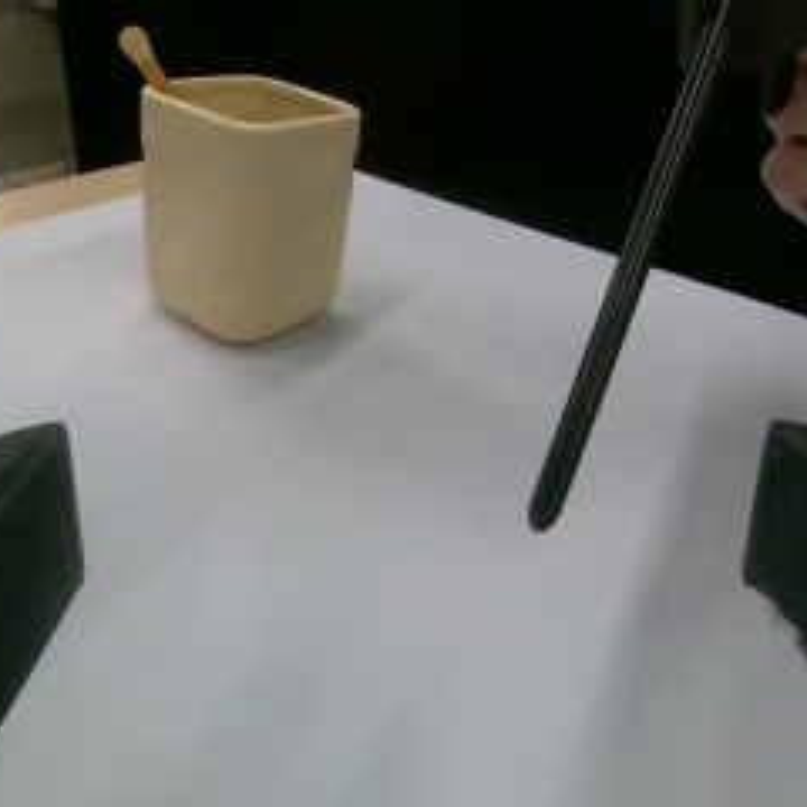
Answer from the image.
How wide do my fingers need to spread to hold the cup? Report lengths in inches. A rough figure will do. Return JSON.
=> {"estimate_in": 4}
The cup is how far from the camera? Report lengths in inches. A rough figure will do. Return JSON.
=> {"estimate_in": 12}
